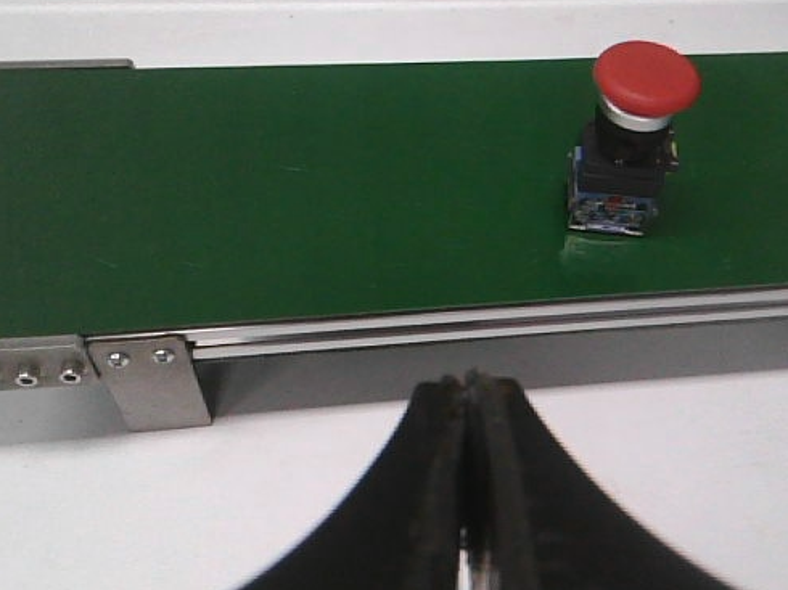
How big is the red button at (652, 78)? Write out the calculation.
Real size: about 3.8 cm
Opposite edges: (595, 78), (700, 78)
Size in pixels = 700 - 595 = 105 px
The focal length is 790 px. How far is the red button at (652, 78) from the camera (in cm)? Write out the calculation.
Distance from the camera = focal length * real size / size in pixels = 790 * 3.8 / 105 = 28.6 cm
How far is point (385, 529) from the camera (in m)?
0.075
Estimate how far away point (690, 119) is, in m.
0.383
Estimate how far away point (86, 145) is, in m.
0.344
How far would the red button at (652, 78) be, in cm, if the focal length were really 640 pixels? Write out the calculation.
Distance from the camera = focal length * real size / size in pixels = 640 * 3.8 / 105 = 23.2 cm
